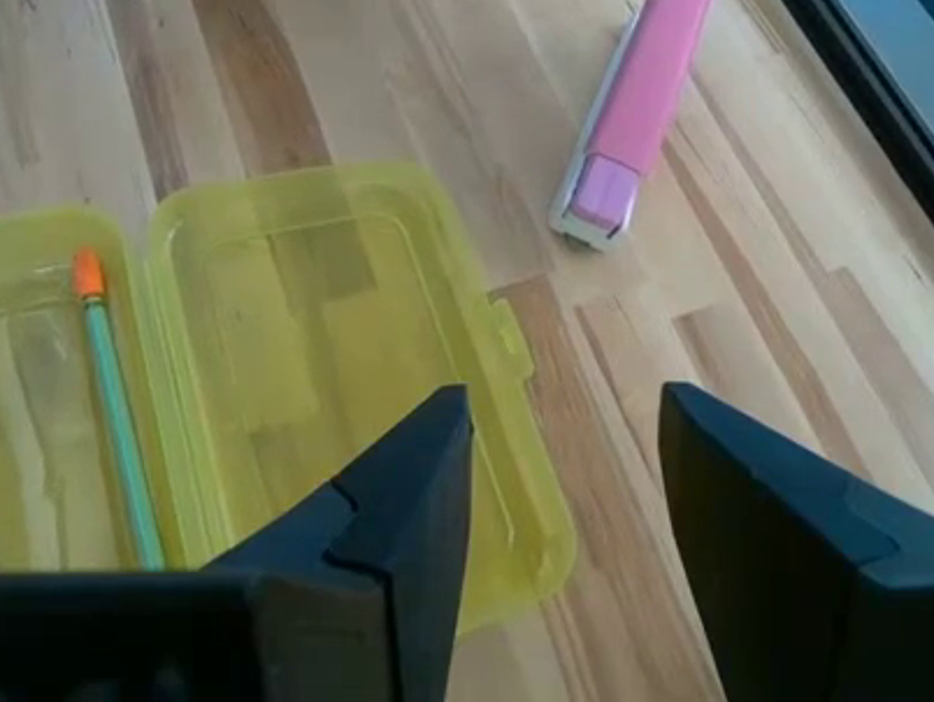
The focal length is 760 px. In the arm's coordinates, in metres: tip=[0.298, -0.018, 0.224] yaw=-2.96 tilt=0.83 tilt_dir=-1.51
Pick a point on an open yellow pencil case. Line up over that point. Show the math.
Open yellow pencil case: at (305, 368)
Going straight down, the gripper lands at: (455, 579)
Gap right in the image ≈ -0.073 m
Gap up in the image ≈ 0.090 m
Image right, in the arm's axes = (cos(yaw), sin(yaw)) = (cos(-2.96), sin(-2.96)) = (-0.984, -0.181)
Image up, in the arm's axes = (-sin(yaw), cos(yaw)) = (0.181, -0.984)
Move = gap right × image right + gap up × image up = -0.073 × (-0.984, -0.181) + 0.090 × (0.181, -0.984) = (0.088, -0.075) m
New position = tip + move = (0.298, -0.018) + (0.088, -0.075) = (0.386, -0.093) m
Length of the move = √(0.088² + (-0.075)²) = 0.116 m
Lined up before moving (within 0.02 m)? 0.116 ≥ 0.02, so no
